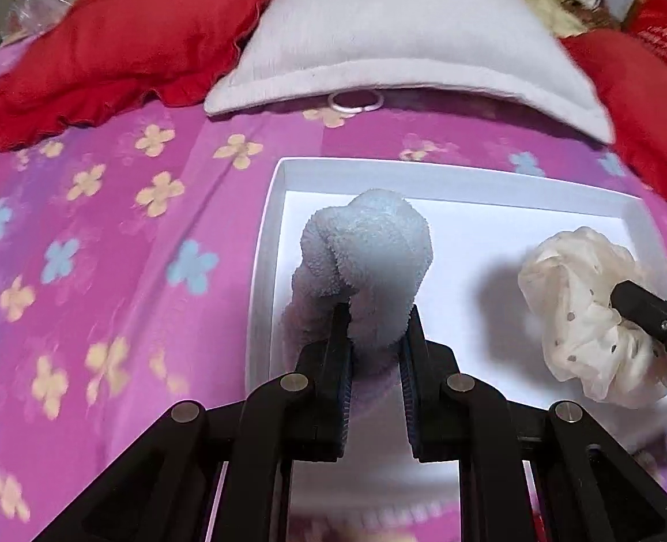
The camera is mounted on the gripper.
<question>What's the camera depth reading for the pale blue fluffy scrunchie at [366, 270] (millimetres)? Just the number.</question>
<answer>93</answer>
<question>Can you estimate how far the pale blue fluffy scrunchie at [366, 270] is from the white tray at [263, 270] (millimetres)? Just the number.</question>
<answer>116</answer>
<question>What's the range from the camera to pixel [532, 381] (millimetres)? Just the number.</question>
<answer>197</answer>
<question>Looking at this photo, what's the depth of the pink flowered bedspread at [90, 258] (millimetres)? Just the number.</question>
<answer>217</answer>
